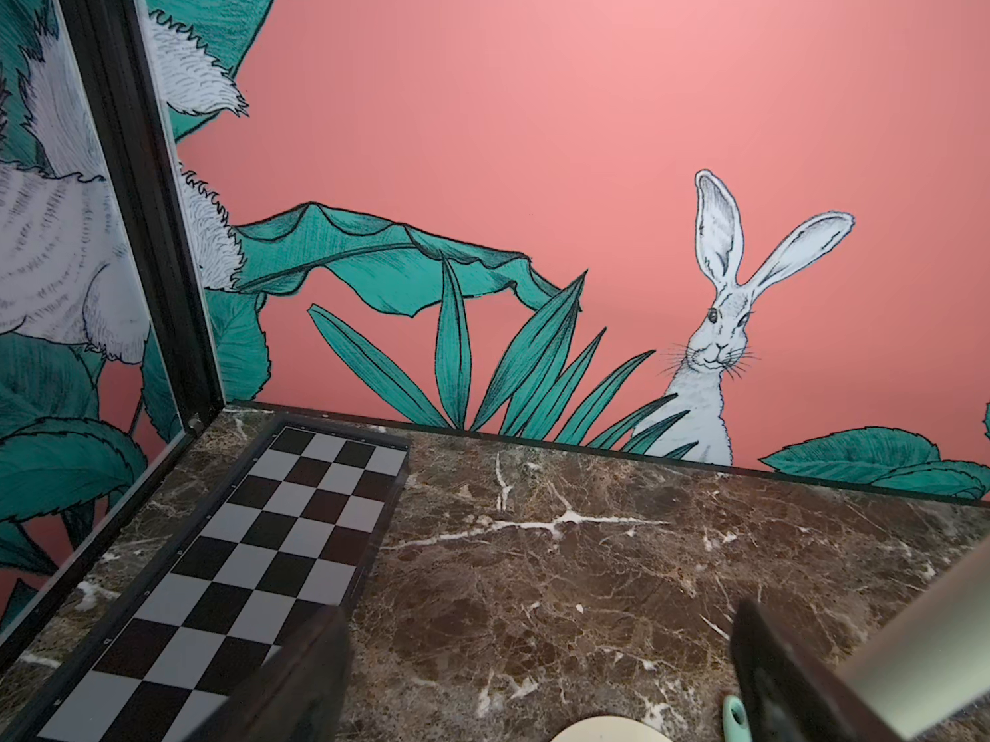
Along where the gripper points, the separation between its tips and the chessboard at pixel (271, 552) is sixteen centimetres.
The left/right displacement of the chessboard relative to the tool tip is eighteen centimetres left.
